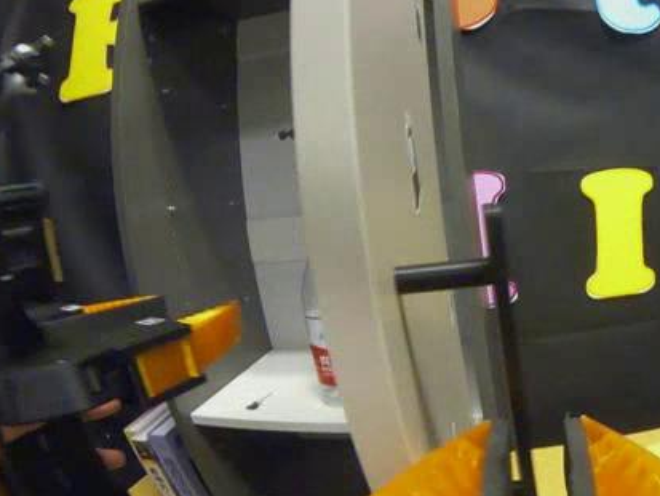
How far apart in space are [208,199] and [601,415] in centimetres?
96.0

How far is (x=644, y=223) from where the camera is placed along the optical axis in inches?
35.32

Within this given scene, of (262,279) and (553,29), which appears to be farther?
(553,29)

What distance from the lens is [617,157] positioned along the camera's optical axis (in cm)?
88.7

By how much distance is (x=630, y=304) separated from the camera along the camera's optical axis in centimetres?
93.5

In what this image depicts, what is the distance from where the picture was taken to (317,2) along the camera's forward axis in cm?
11.2

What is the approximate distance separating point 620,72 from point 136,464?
4.635 ft

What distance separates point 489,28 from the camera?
0.89m

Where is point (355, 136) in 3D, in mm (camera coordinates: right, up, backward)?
(5, 28, -116)

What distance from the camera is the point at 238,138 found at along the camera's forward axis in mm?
686

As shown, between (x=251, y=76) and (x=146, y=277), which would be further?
(x=251, y=76)

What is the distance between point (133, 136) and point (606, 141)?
852 mm

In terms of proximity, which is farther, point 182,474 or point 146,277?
point 182,474

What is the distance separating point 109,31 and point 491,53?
2.630 feet

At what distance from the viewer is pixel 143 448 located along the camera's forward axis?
0.64 metres

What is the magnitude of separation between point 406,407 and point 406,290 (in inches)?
1.45

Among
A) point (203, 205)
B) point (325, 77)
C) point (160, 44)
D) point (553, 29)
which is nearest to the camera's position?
point (325, 77)

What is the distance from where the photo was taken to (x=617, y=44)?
842mm

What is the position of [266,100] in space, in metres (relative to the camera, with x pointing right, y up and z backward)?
(-0.096, 0.219, -0.675)

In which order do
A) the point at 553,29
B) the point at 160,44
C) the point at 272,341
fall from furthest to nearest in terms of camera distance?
the point at 553,29 → the point at 272,341 → the point at 160,44

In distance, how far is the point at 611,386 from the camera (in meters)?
0.98

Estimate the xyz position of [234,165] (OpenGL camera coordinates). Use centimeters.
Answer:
(-13.3, 11.8, -67.9)

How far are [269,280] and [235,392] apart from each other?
192 millimetres
